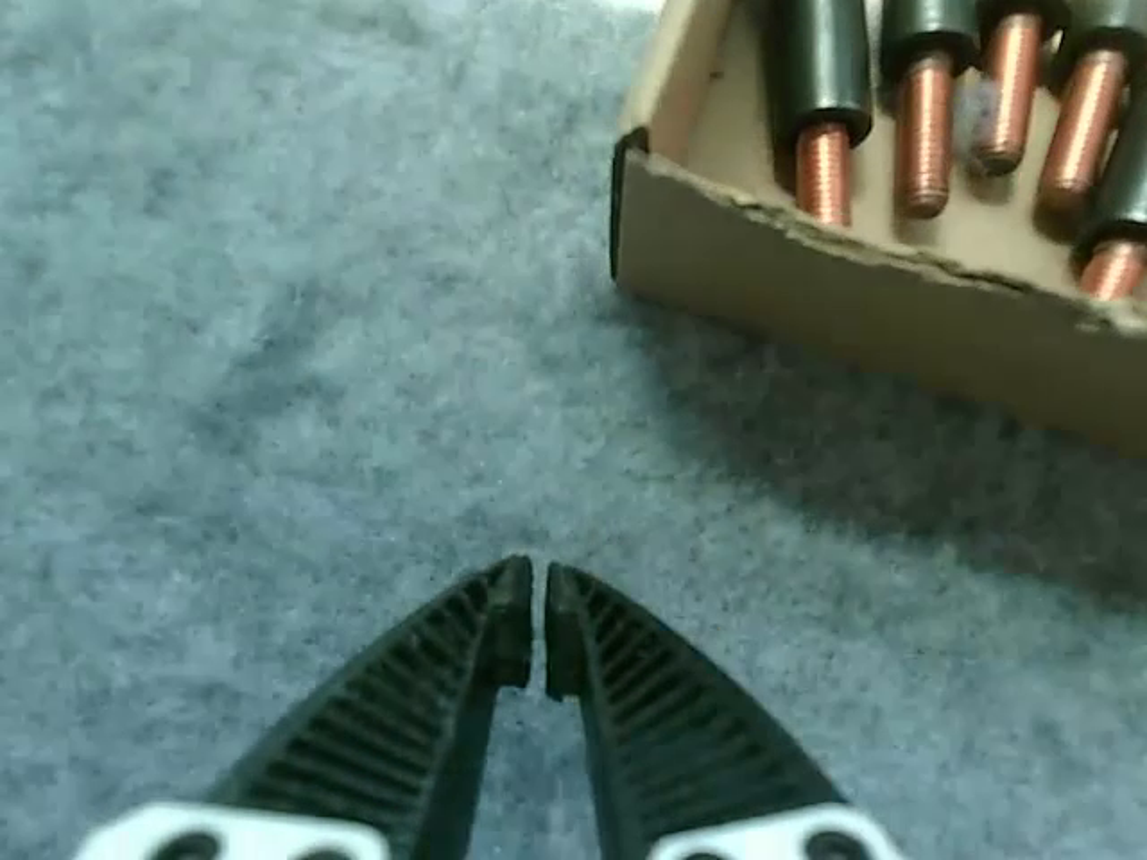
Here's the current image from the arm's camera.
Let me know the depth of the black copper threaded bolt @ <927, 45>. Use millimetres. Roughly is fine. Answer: 153 millimeters
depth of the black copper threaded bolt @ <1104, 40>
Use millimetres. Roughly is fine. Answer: 152 millimeters
